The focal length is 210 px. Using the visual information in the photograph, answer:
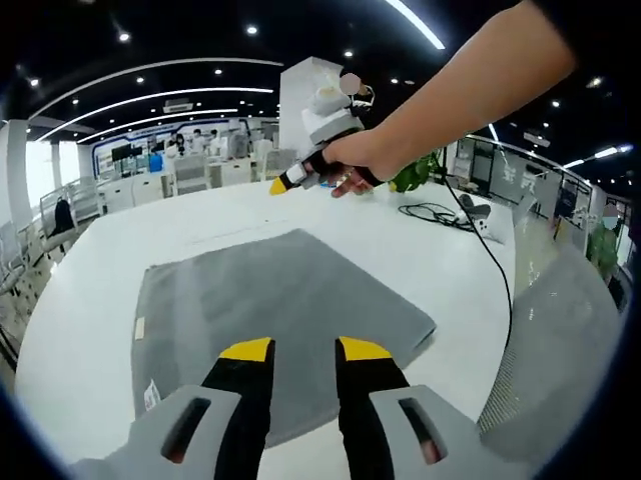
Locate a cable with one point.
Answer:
[482,239]

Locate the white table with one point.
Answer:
(90, 300)

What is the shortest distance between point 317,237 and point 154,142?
6103mm

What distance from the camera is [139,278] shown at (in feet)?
0.962

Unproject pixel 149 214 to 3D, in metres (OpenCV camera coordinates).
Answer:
(-0.622, -0.110, 0.626)

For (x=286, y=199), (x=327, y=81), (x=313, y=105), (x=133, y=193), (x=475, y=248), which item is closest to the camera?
(x=313, y=105)

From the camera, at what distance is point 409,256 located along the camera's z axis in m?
0.419

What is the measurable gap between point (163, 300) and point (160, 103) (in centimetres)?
674.1

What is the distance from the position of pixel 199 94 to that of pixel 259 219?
615.8 centimetres

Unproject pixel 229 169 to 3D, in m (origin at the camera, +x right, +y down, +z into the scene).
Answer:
(-1.071, -0.949, 2.461)

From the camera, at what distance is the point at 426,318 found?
23.9 centimetres

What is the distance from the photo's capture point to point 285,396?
161mm

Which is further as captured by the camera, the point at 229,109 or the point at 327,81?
the point at 229,109

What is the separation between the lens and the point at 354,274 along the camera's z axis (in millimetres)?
355

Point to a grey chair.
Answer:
(561, 340)

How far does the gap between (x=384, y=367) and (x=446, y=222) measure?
69.8 centimetres

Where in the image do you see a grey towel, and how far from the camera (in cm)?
(270, 310), 27.0 cm

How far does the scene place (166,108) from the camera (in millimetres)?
4068

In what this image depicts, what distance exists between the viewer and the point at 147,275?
1.000 ft

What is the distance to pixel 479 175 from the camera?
465.0cm

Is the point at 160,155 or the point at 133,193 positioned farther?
the point at 160,155
